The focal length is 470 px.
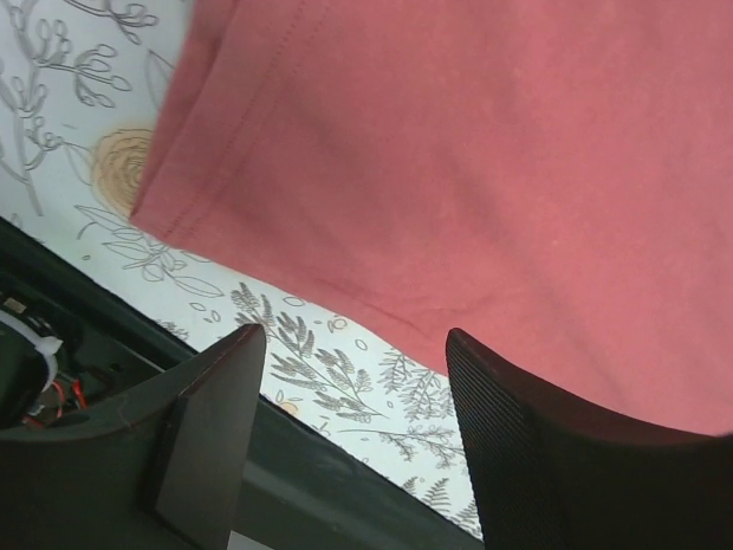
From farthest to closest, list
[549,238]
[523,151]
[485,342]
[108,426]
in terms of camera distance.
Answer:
1. [485,342]
2. [549,238]
3. [523,151]
4. [108,426]

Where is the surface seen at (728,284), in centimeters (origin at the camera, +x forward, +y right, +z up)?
(20.0, 15.6, -0.4)

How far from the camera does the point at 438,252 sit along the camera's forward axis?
185 mm

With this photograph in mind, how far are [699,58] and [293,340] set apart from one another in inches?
7.13

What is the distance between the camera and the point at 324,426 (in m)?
0.253

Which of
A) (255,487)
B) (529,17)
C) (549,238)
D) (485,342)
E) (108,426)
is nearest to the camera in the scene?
(108,426)

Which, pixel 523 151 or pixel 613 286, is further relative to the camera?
pixel 613 286

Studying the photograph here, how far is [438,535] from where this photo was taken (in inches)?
13.19

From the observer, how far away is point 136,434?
68 millimetres

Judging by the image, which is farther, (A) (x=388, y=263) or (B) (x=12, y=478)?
(A) (x=388, y=263)

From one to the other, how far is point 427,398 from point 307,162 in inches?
5.54

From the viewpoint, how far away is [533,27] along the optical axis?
0.138 meters

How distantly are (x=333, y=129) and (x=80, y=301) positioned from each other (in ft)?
0.445

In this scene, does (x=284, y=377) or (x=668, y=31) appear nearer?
(x=668, y=31)

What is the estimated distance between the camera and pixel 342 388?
235mm

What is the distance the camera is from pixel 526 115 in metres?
0.153

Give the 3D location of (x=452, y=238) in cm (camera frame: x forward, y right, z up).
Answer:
(18.1, 3.3, 1.4)

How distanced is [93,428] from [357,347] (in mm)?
156

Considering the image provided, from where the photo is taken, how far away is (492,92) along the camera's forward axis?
14.8cm

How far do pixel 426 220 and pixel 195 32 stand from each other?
9.8 cm

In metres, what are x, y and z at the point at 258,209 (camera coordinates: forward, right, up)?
(0.172, -0.040, 0.024)

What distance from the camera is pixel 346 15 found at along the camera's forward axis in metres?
0.133

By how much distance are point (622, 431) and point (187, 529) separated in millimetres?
80
